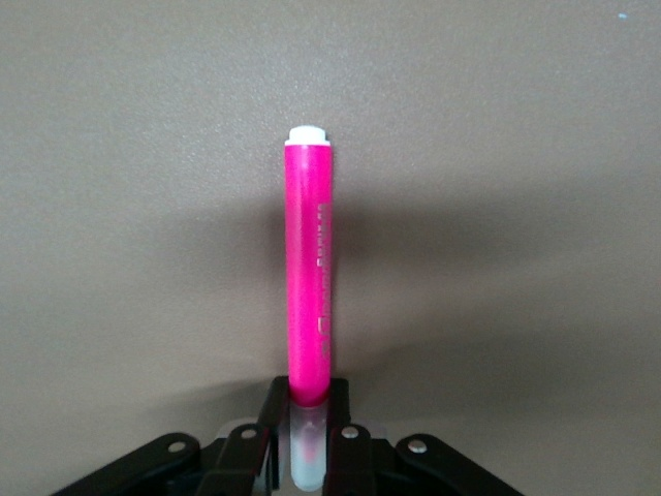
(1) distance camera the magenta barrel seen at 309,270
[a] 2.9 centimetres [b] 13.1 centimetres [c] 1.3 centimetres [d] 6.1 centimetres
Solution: b
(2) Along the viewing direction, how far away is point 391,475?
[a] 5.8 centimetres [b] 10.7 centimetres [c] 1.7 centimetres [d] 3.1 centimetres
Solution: b
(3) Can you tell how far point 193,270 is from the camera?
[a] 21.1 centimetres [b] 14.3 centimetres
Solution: b
